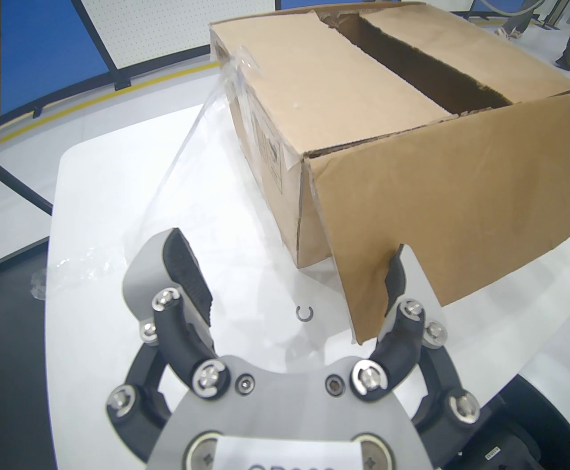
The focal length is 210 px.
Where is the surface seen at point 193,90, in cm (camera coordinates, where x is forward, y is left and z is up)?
(164.8, 77.6, 116.4)

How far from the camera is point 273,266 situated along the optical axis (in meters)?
0.251

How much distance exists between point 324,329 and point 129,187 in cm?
34.1

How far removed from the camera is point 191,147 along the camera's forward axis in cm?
35.3

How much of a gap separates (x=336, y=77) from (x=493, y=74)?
0.498 feet

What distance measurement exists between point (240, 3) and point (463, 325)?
101.46 inches

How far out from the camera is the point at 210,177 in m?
0.320

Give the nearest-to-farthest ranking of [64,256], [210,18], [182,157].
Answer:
1. [64,256]
2. [182,157]
3. [210,18]

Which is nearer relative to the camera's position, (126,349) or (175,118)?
(126,349)

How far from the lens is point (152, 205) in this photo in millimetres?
297

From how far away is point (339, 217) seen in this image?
118mm

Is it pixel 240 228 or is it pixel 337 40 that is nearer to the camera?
pixel 337 40

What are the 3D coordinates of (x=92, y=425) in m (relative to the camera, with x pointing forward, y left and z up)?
(0.176, 0.185, -0.178)

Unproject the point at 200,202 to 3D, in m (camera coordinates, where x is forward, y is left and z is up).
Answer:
(0.298, 0.128, 0.046)

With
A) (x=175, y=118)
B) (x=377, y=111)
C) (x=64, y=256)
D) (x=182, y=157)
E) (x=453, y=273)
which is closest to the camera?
(x=377, y=111)

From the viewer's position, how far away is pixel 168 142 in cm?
36.1

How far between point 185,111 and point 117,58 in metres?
2.040

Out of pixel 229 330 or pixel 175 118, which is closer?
pixel 229 330

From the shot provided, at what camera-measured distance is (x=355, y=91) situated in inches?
5.60

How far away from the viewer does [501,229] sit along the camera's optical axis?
154 mm

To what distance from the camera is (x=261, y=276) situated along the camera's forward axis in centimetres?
24.5

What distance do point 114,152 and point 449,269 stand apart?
19.48 inches

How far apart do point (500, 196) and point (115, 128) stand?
6.687ft
